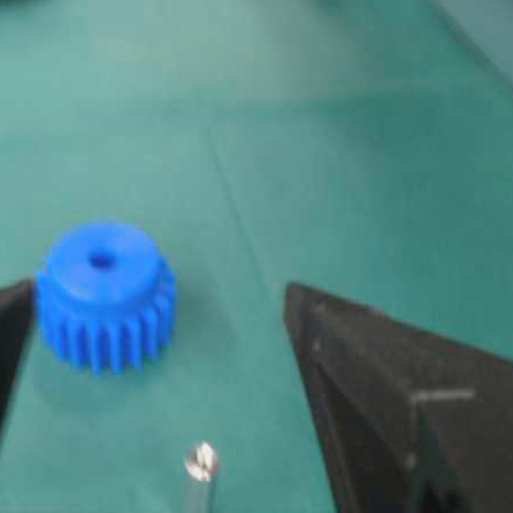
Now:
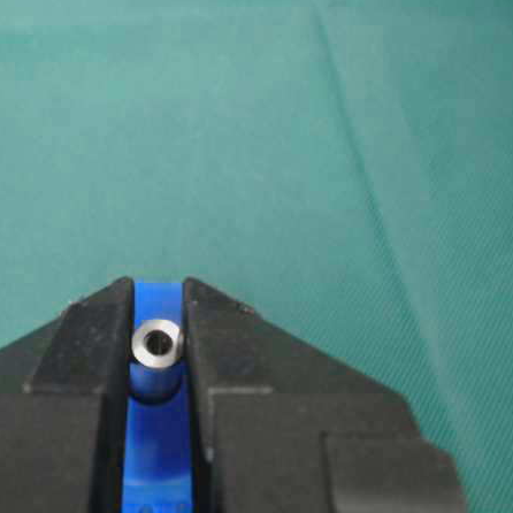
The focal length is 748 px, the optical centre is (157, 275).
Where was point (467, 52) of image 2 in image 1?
[293, 140]
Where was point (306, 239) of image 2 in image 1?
[197, 231]
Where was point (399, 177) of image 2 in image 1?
[252, 200]
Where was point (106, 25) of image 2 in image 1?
[80, 132]
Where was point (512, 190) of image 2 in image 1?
[317, 205]
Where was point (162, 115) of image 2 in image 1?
[114, 175]
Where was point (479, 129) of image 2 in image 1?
[299, 177]
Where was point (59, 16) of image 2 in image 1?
[52, 128]
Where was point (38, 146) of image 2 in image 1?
[41, 191]
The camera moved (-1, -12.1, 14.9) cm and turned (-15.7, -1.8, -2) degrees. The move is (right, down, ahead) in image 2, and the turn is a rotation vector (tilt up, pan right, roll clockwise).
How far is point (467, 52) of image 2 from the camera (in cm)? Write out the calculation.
In image 1: (293, 140)
Lens distortion: small
With the camera's turn undone = (293, 140) rotated by (15.7, 1.8, 2) degrees = (340, -84)
Disparity in y = -84 − 52 = -136 px
Pixels from centre = -84 − 275 = -359 px
Depth = (focal length × move down − pixels from centre × move ahead) / disparity = (748 × (-12.1) − (-359) × 14.9) / (-136) = (-9050.8 − (-5349.1)) / (-136) = -3701.7 / (-136) = 27.2 cm
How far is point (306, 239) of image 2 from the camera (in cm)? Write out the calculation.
In image 1: (197, 231)
Lens distortion: small
With the camera's turn undone = (197, 231) rotated by (15.7, 1.8, 2) degrees = (229, 18)
Disparity in y = 18 − 239 = -221 px
Pixels from centre = 18 − 275 = -257 px
Depth = (focal length × move down − pixels from centre × move ahead) / disparity = (748 × (-12.1) − (-257) × 14.9) / (-221) = (-9050.8 − (-3829.3)) / (-221) = -5221.5 / (-221) = 23.6 cm
